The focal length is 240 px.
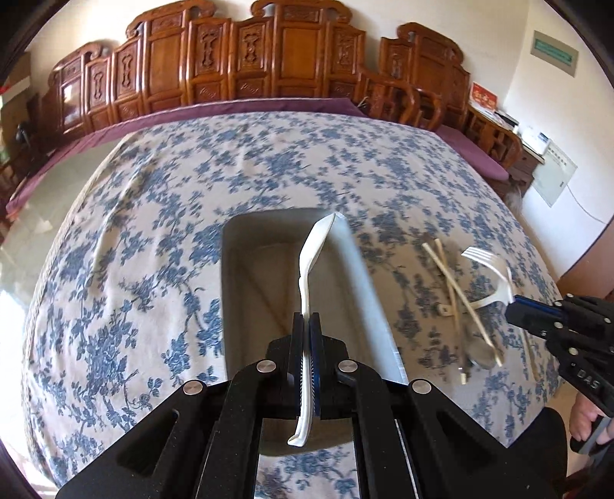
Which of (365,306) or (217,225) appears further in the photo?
(217,225)

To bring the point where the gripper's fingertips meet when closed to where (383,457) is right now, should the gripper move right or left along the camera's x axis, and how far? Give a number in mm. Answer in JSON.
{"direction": "right", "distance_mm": 19}

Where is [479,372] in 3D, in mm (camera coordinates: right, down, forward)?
(201, 130, 197)

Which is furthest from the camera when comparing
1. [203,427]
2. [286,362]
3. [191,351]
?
[191,351]

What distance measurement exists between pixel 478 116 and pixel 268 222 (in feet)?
5.406

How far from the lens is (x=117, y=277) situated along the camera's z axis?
0.719 ft

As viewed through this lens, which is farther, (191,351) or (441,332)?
(441,332)

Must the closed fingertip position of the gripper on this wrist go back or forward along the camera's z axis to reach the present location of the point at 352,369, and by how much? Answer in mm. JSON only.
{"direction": "back", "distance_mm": 54}

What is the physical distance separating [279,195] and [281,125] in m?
0.281

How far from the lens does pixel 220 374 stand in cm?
18.2

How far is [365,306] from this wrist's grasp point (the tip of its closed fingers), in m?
0.089

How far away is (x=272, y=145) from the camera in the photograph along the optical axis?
0.422m

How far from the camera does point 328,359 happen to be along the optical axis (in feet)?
0.278

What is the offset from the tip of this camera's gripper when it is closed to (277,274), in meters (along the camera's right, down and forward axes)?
(-0.031, -0.020, 0.119)

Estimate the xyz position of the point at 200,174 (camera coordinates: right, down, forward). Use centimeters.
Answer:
(-17.7, -14.6, 34.8)

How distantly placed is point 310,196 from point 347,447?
1.030ft

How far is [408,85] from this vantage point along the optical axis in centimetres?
61.7

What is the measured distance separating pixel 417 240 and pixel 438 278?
0.209 feet

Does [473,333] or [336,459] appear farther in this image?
[473,333]

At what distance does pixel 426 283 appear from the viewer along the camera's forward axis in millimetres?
265

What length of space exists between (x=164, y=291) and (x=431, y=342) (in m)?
0.295

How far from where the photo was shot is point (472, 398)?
179 millimetres

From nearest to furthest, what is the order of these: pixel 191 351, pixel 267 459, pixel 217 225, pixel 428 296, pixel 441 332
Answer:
pixel 267 459, pixel 191 351, pixel 441 332, pixel 428 296, pixel 217 225

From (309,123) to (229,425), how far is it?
609 mm

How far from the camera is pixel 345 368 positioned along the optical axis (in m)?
0.077

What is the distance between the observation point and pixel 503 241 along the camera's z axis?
346 millimetres

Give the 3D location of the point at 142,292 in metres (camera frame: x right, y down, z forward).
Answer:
(-0.184, 0.035, 0.217)
